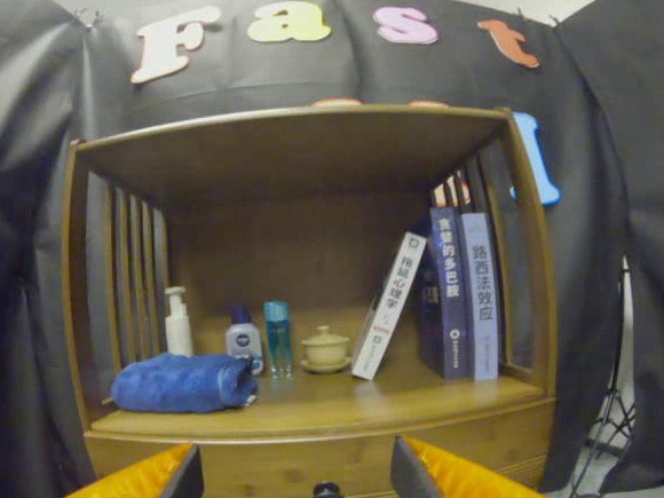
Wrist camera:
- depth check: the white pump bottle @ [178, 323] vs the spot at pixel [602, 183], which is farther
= spot at pixel [602, 183]
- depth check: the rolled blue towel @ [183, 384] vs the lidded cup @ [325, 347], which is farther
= lidded cup
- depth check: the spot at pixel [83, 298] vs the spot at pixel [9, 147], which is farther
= spot at pixel [9, 147]
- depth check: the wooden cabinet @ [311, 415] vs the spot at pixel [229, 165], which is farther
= spot at pixel [229, 165]
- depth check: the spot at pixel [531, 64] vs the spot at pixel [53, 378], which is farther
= spot at pixel [531, 64]
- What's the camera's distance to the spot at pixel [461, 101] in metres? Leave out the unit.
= 0.891
